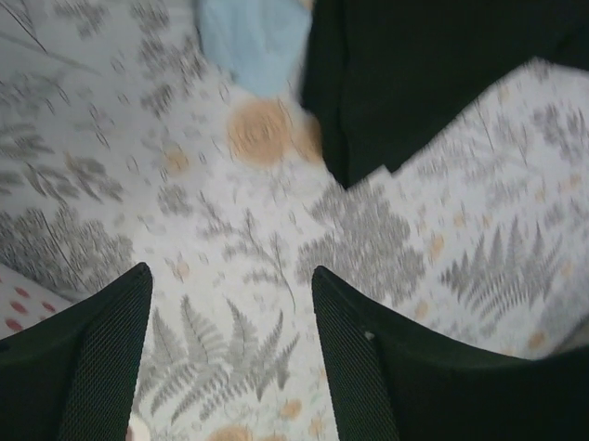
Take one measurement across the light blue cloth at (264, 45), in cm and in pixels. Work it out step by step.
Actual size ≈ 5.6 cm
Edge pixels: (202, 45), (303, 45)
Size in the image = 303 - 202 = 101 px
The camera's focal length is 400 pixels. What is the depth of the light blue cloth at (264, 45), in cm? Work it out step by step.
Depth = focal length × actual size / size in the image = 400 × 5.6 / 101 = 22.2 cm
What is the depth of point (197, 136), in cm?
22.0
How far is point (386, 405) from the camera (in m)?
0.077
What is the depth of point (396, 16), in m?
0.219
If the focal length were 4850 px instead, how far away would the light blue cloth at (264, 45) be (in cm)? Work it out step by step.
Depth = focal length × actual size / size in the image = 4850 × 5.6 / 101 = 268.9 cm
